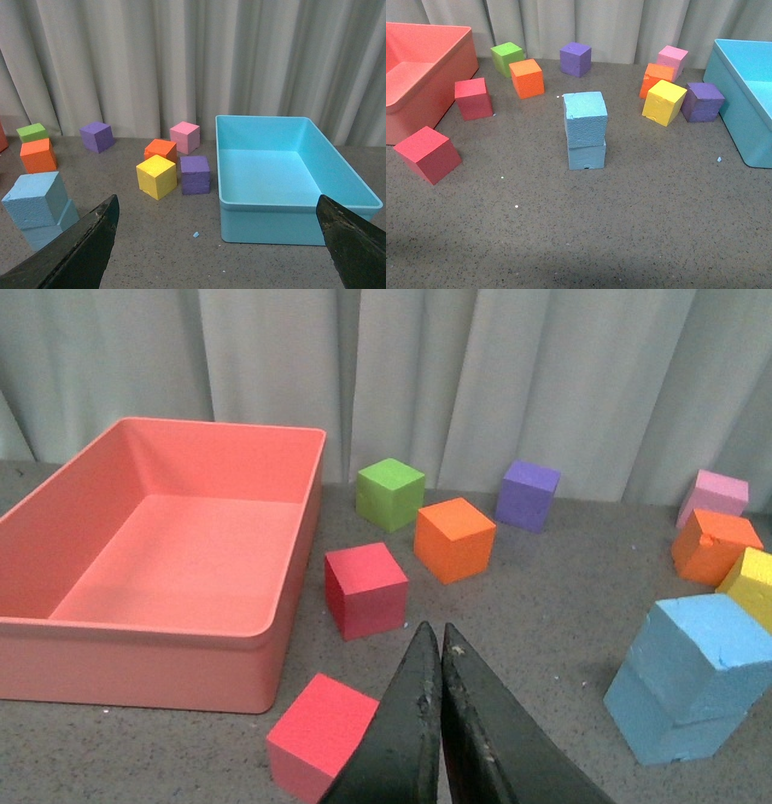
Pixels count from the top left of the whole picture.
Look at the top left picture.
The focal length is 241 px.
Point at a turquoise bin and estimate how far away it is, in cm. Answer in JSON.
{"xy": [284, 213], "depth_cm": 35.3}
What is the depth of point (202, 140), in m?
0.725
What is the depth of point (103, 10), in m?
0.571
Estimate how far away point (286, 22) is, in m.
0.573
